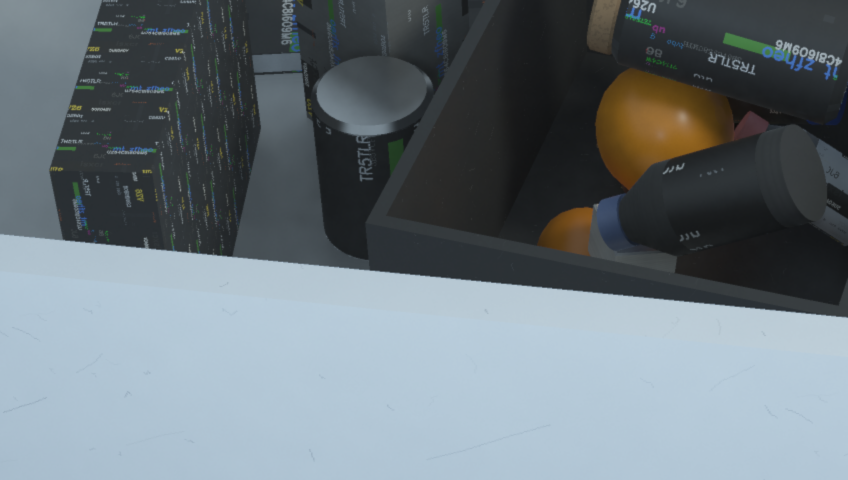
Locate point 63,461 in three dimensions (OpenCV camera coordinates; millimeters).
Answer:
(-147, 90, 1043)

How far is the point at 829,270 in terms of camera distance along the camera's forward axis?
155.0cm

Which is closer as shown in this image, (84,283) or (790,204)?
(84,283)

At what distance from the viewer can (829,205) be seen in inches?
59.98

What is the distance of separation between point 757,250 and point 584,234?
0.131 meters

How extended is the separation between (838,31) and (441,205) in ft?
0.795

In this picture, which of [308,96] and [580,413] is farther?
[308,96]

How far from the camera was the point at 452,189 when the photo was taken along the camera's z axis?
4.821 ft

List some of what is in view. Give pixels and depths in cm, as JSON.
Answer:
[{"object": "can", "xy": [362, 139], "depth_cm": 150.8}, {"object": "bottle", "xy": [719, 195], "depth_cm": 136.9}]

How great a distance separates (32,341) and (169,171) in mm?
405

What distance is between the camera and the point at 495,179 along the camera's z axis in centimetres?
155.6

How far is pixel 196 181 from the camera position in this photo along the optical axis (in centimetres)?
147.0

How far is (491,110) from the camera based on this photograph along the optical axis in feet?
4.977

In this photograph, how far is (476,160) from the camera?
1507mm

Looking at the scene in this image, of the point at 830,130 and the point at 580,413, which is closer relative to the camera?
the point at 580,413

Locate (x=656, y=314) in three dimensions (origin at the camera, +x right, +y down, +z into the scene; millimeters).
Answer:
(85, 27, 938)

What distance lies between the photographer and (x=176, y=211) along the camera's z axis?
1417 mm

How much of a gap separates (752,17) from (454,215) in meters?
0.207
